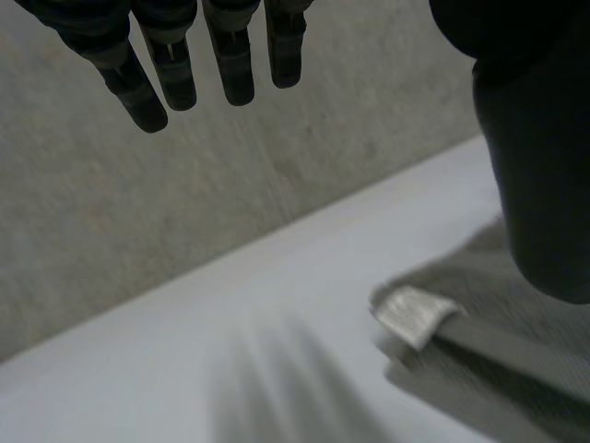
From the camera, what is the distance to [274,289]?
1.552ft

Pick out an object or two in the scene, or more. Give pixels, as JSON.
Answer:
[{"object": "towel", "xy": [498, 342]}]

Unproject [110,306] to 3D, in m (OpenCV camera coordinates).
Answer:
(-0.318, 0.141, 0.616)

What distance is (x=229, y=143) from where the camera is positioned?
0.64 meters

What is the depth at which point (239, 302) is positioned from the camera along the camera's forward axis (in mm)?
471

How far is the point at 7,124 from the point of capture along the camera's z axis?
1.745ft

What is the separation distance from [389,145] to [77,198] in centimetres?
57.8

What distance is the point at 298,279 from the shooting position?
0.48 m

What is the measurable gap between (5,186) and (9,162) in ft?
0.12

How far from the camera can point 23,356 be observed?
546 millimetres

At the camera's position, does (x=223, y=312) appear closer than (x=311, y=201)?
Yes

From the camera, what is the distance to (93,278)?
0.60 meters

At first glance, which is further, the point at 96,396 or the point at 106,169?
the point at 106,169

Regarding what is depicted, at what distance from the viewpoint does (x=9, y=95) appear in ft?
1.73

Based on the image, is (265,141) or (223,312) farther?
(265,141)

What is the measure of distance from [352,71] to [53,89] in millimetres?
506

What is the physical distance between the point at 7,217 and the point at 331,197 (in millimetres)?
539

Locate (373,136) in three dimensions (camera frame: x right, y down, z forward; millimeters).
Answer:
(157, -178, 726)
